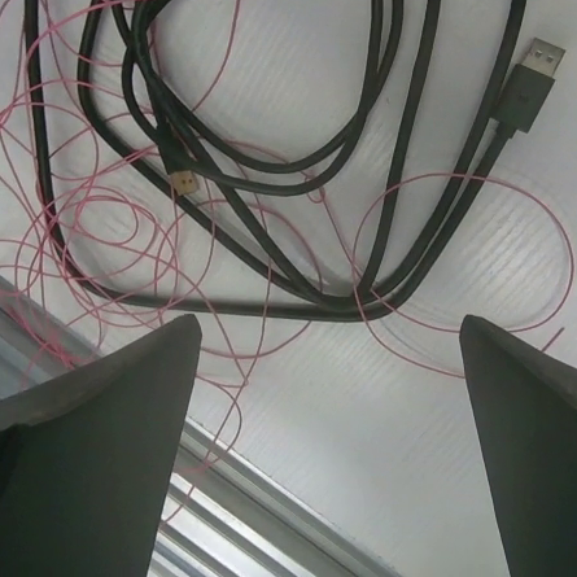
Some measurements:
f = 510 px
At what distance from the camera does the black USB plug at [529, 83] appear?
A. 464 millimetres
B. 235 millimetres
B.
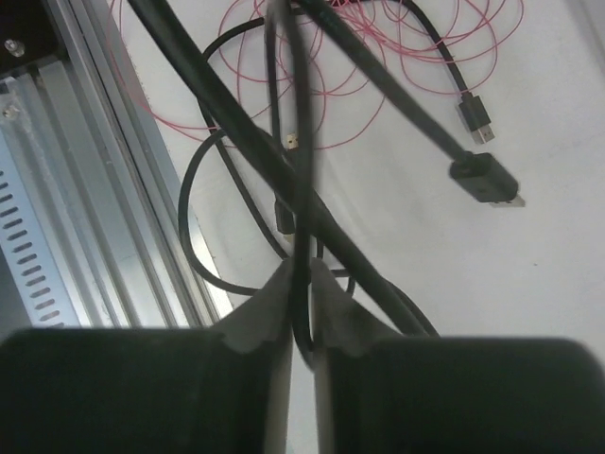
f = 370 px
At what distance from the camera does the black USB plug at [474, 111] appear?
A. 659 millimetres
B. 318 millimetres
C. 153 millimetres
B.
